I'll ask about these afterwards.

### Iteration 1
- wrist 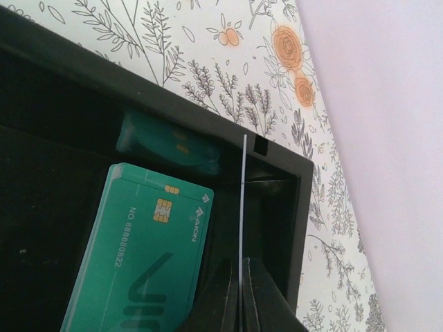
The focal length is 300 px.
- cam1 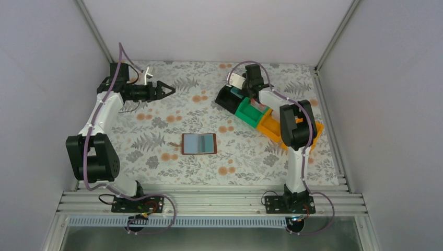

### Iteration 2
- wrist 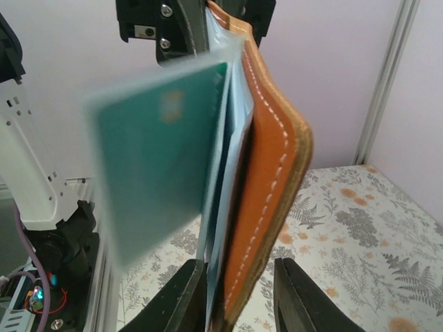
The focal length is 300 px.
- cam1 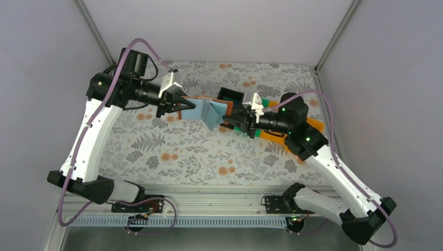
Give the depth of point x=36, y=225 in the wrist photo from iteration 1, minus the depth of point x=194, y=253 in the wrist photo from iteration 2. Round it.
-45 centimeters

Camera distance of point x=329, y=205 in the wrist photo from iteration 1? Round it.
28 centimeters

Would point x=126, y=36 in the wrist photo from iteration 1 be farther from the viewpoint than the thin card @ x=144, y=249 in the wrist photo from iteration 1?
Yep

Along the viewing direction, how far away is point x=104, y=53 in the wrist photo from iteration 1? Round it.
16 centimeters

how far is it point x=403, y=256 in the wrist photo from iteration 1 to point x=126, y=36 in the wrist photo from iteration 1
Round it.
31 centimeters

